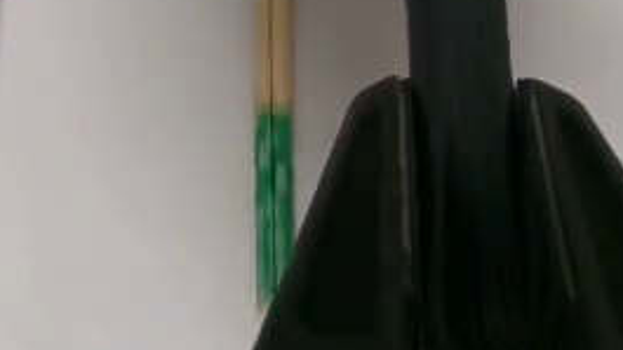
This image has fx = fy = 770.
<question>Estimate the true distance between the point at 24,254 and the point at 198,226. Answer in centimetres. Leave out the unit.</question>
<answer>6.7</answer>
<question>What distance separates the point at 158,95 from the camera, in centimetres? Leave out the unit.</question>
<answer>30.0</answer>
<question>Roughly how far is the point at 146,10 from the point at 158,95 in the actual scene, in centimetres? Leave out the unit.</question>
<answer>3.3</answer>
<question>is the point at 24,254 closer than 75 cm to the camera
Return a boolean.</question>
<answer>true</answer>
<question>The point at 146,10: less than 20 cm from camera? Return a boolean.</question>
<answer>false</answer>
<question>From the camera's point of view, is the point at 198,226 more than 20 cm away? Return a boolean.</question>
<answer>true</answer>
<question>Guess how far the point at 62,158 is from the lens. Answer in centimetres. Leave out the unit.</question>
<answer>30.5</answer>
